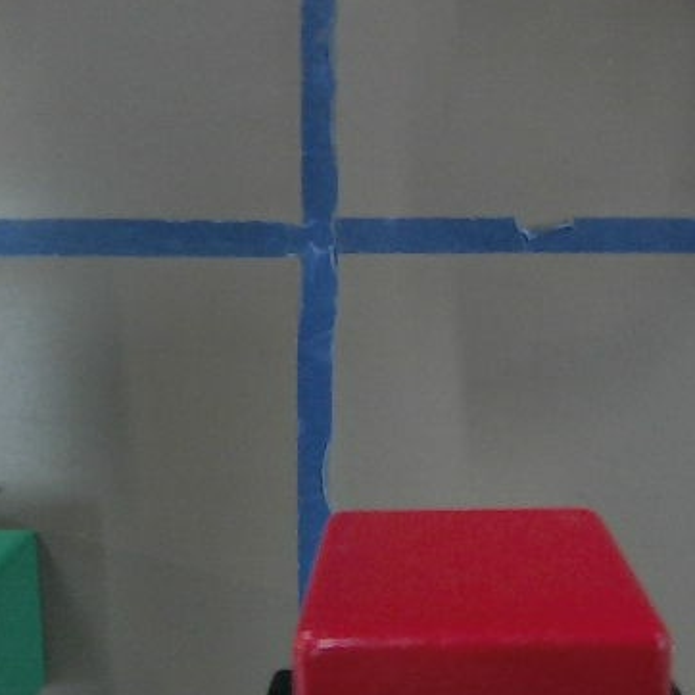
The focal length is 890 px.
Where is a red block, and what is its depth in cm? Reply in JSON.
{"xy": [486, 649], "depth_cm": 12.3}
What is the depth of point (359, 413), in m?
0.254
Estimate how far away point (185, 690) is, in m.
0.266
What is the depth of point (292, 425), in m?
0.253
